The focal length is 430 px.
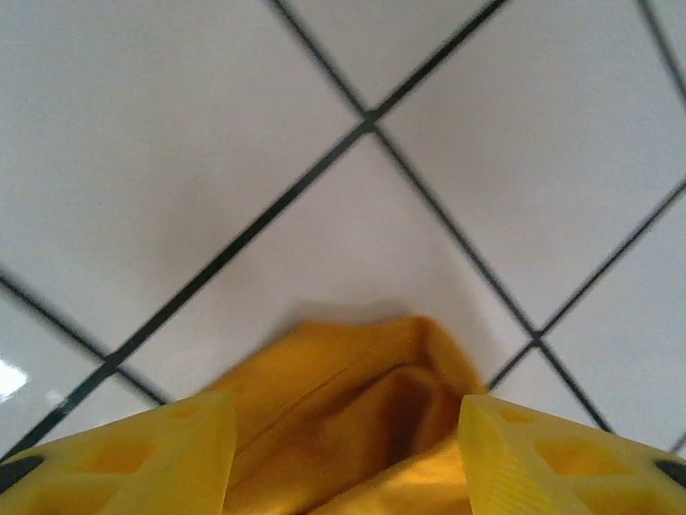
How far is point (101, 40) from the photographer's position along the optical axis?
10.2 centimetres

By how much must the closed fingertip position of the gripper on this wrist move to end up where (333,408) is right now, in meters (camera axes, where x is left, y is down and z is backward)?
(0.004, 0.011, -0.036)

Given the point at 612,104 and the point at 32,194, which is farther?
the point at 612,104

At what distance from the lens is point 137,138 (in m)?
0.108

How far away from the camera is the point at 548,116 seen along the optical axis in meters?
0.139

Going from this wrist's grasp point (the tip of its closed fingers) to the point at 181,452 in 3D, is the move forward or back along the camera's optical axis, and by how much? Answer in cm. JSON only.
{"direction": "back", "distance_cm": 2.7}

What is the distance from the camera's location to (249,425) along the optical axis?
0.121 meters

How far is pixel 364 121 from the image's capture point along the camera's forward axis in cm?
12.3

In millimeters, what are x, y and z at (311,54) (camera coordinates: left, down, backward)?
(8, -56, -116)

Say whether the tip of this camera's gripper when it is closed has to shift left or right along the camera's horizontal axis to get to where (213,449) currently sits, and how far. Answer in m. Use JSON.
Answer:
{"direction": "left", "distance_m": 0.026}

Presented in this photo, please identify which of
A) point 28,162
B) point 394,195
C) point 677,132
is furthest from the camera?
point 677,132

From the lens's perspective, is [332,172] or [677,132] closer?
[332,172]

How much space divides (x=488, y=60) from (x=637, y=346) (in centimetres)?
12.8

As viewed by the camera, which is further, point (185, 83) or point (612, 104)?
point (612, 104)

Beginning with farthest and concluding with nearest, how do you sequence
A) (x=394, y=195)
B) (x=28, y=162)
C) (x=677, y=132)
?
1. (x=677, y=132)
2. (x=394, y=195)
3. (x=28, y=162)

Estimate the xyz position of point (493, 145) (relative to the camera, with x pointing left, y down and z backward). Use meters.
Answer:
(-0.049, -0.037, -0.136)

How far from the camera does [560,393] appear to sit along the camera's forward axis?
6.42 inches

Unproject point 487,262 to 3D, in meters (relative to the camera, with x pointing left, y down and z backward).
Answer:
(-0.049, 0.001, -0.143)

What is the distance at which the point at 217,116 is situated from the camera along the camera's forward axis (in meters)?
0.112

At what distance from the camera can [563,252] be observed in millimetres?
151

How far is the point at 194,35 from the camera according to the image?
0.107 metres

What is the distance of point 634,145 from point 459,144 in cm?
7.1

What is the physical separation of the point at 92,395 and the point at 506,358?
0.134 m

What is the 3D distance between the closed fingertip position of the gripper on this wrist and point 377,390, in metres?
0.038

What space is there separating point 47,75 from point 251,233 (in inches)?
2.41

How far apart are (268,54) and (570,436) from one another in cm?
11.1
